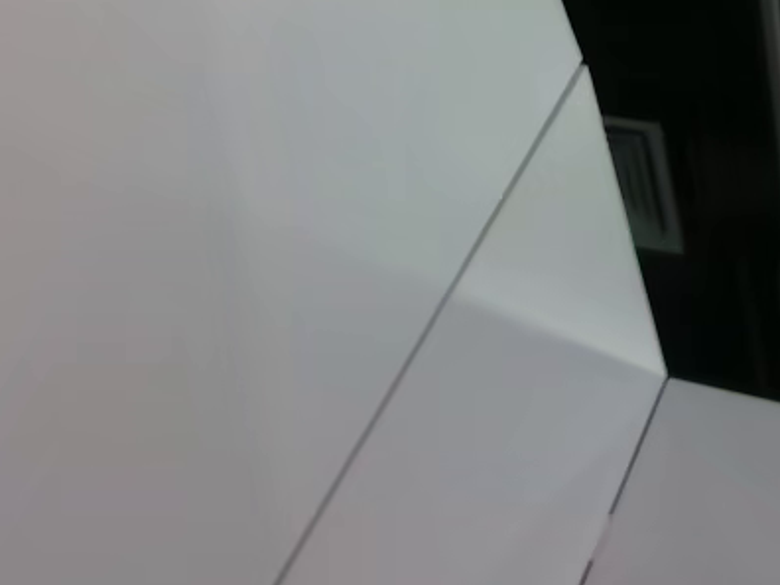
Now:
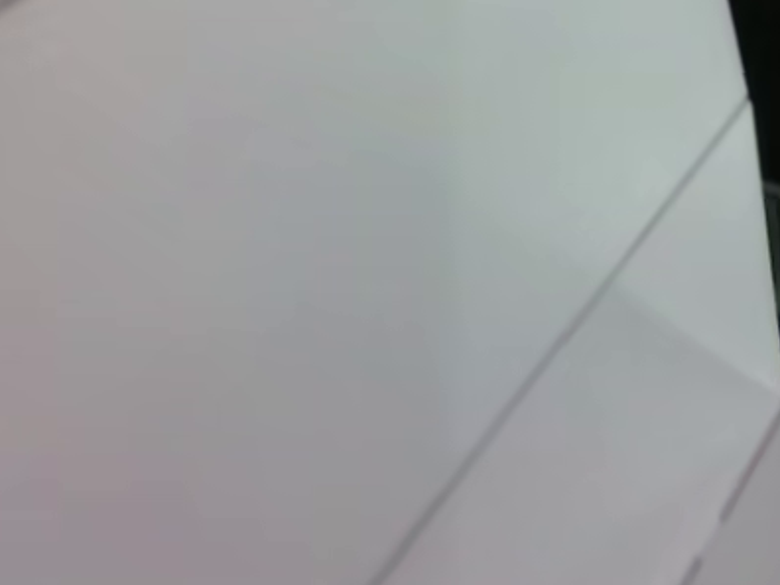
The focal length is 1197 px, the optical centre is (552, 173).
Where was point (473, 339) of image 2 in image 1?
[291, 397]
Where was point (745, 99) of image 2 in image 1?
[580, 64]
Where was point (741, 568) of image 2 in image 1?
[636, 564]
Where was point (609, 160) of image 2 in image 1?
[433, 159]
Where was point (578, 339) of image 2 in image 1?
[422, 366]
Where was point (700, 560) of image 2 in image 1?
[592, 562]
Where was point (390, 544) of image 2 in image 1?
out of view
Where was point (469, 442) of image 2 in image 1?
[302, 513]
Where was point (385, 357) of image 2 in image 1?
[176, 445]
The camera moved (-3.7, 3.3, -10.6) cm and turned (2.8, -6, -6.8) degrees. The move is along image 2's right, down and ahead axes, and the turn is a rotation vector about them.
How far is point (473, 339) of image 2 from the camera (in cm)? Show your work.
Match in image 1: (291, 397)
Lens distortion: small
Corrected for the turn = (291, 397) rotated by (-2.8, 6, 6.8) degrees = (390, 428)
Shift in y = 428 - 339 = 89 px
Pixels from centre = 428 - 173 = 255 px
Depth = (focal length × move down - pixels from centre × move ahead) / shift = (1197 × 3.3 - 255 × (-10.6)) / 89 = (3950.1 - (-2703)) / 89 = 6653.1 / 89 = 74.8 cm
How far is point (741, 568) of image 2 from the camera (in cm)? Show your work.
Match in image 1: (636, 564)
Lens distortion: small
Corrected for the turn = (636, 564) rotated by (-2.8, 6, 6.8) degrees = (714, 650)
Shift in y = 650 - 568 = 82 px
Pixels from centre = 650 - 173 = 477 px
Depth = (focal length × move down - pixels from centre × move ahead) / shift = (1197 × 3.3 - 477 × (-10.6)) / 82 = (3950.1 - (-5056.2)) / 82 = 9006.3 / 82 = 109.8 cm
